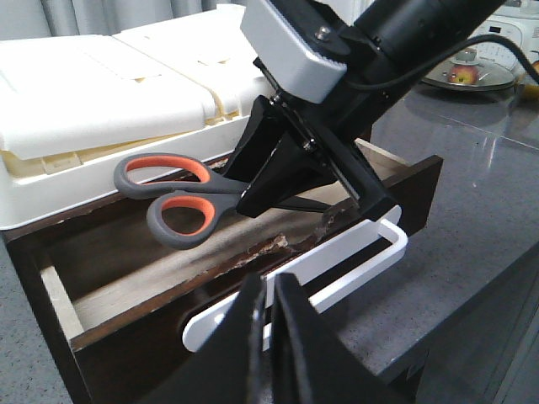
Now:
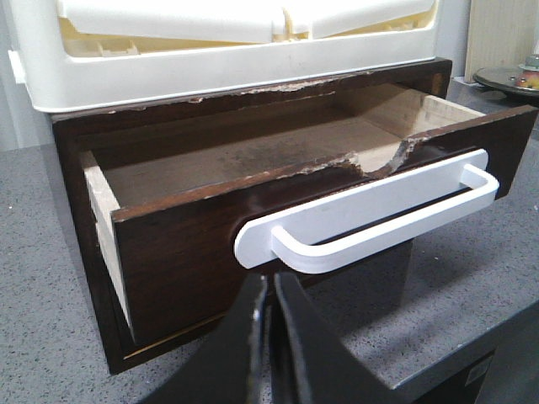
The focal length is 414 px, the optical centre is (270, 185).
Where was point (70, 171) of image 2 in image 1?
[27, 278]
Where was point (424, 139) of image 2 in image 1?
[342, 210]
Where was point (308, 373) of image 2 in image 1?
on the gripper
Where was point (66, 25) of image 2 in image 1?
[10, 156]
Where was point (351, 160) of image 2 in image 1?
[279, 243]
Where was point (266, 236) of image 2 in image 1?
[210, 324]
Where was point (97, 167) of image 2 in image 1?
[52, 268]
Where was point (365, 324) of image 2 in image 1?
hidden
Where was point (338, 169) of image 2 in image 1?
[268, 254]
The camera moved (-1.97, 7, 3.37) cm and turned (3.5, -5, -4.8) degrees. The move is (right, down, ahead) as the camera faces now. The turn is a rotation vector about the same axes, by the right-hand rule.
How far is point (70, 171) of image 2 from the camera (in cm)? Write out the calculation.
Match in image 1: (27, 278)
Lens distortion: small
Without the rotation = (27, 278) rotated by (-3.5, 5, 4.8) degrees = (63, 281)
Shift in y = 281 - 171 = 110 px
Pixels from centre = 281 - 185 = 96 px
Depth = (focal length * move down - pixels from centre * move ahead) / shift = (414 * 7 - 96 * 3.37) / 110 = (2898 - 323.52) / 110 = 2574.48 / 110 = 23.4 cm
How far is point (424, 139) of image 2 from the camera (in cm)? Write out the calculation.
Match in image 1: (342, 210)
Lens distortion: small
Without the rotation = (342, 210) rotated by (-3.5, 5, 4.8) degrees = (377, 244)
Shift in y = 244 - 139 = 105 px
Pixels from centre = 244 - 185 = 59 px
Depth = (focal length * move down - pixels from centre * move ahead) / shift = (414 * 7 - 59 * 3.37) / 105 = (2898 - 198.83) / 105 = 2699.17 / 105 = 25.7 cm
